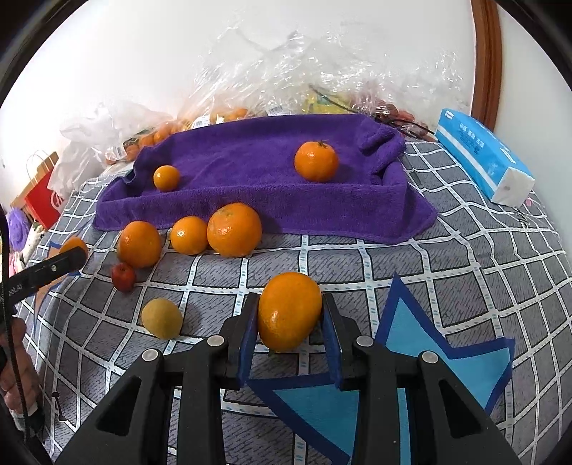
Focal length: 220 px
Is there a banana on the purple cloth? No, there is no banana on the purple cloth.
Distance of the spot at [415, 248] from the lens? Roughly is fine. 14 centimetres
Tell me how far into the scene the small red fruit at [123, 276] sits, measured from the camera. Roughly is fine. 14 centimetres
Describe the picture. A black gripper is at an orange fruit on a grey checked cloth, with more round fruits, a folded purple cloth, clear plastic bags and a blue and white box around it.
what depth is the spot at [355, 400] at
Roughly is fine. 9 centimetres
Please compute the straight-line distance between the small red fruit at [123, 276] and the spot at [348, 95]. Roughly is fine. 39 centimetres
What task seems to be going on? Picking up and moving fruit.
